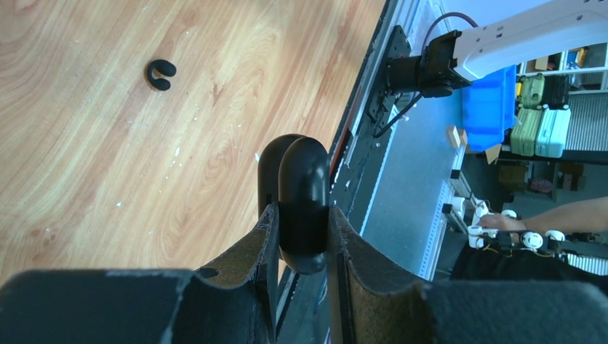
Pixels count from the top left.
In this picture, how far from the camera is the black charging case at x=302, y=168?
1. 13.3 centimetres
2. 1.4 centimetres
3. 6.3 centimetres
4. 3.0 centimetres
1
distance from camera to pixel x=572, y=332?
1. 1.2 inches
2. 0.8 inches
1
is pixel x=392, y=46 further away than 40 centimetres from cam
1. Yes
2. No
1
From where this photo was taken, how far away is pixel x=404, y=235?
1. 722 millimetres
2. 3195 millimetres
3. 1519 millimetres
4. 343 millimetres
1
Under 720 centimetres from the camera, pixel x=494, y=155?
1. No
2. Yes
2
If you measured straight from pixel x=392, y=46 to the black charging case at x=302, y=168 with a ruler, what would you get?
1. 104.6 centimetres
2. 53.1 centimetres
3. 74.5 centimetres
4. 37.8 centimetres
2
